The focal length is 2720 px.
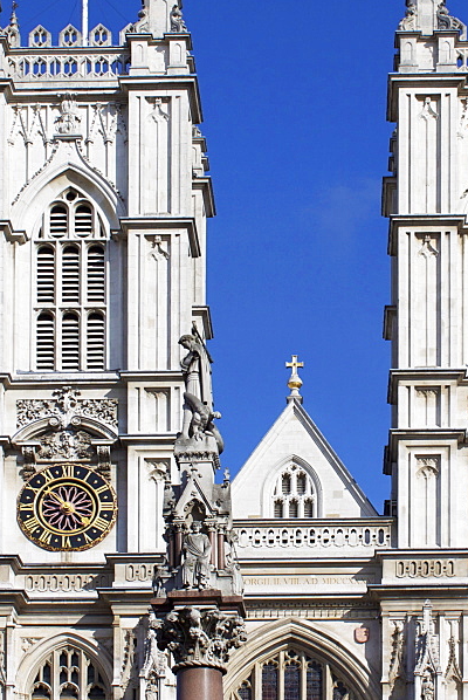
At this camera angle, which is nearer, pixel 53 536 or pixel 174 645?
pixel 174 645

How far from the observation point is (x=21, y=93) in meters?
53.7

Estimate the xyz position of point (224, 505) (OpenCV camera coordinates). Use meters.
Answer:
(-0.13, 1.98, 34.71)

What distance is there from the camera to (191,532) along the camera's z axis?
3409cm

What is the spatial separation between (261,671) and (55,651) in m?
3.83

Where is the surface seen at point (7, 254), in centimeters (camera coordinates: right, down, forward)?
(-437, -184, 5266)

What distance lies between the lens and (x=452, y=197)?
5213 cm

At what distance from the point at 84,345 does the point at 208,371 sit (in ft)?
19.2

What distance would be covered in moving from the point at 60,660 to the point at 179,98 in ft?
36.6

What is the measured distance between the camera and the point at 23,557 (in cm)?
5121

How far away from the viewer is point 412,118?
2070 inches

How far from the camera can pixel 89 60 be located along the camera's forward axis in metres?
54.0

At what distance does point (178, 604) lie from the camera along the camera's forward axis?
1324 inches

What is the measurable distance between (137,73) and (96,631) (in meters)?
11.0

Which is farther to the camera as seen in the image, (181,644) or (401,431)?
(401,431)

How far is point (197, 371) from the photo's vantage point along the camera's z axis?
35.8m

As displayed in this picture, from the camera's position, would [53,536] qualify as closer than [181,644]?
No

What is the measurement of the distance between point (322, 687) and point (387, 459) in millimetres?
5401

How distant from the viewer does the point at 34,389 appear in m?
52.0

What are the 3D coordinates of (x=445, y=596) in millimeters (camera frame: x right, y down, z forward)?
(3852, 4493, 49581)

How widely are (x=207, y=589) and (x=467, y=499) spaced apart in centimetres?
1791
